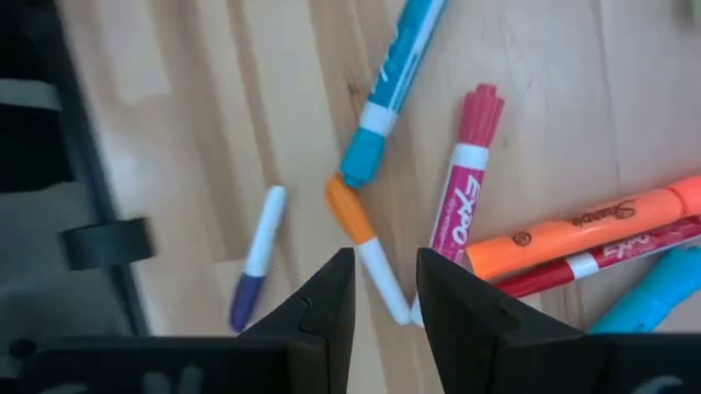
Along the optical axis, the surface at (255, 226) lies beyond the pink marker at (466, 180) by 3.6 cm.
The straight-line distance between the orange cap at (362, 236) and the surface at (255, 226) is 6.3 cm.
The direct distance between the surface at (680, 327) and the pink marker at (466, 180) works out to 13.3 cm.
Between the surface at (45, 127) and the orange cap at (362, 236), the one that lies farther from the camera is the surface at (45, 127).
